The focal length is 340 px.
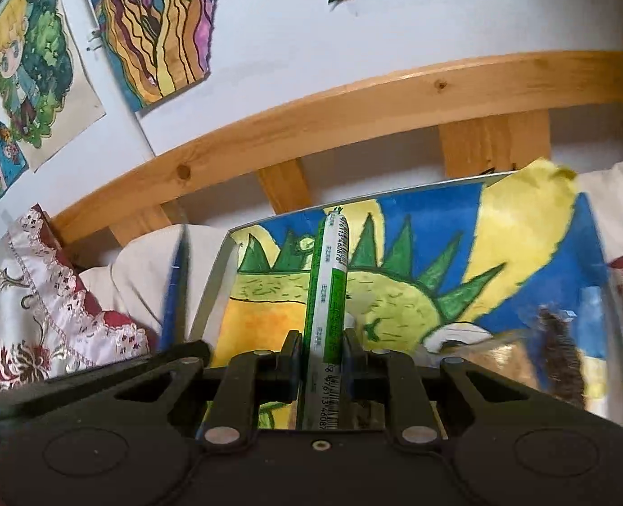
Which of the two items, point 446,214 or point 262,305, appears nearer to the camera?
point 446,214

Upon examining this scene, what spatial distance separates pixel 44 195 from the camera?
1.643 feet

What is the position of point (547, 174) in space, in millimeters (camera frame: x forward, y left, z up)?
(221, -192, 65)

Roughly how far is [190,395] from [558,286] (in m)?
0.244

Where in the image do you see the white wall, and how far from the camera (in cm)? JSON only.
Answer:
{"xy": [265, 29], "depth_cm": 30.8}

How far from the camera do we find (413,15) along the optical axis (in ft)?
0.897

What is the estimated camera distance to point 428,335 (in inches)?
9.30

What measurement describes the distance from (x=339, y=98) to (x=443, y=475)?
29.6cm

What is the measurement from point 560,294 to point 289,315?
233 millimetres

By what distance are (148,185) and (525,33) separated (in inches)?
18.69

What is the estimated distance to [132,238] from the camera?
1.419ft

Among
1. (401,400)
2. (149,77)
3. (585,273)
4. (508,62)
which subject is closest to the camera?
(401,400)

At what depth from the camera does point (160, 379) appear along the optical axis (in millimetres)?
76

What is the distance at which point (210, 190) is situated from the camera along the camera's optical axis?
1.257 feet

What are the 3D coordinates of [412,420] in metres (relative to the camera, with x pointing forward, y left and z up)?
(0.059, -0.020, -0.033)

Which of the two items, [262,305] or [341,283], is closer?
[341,283]

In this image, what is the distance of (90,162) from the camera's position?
442 mm

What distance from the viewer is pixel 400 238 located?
0.295 metres
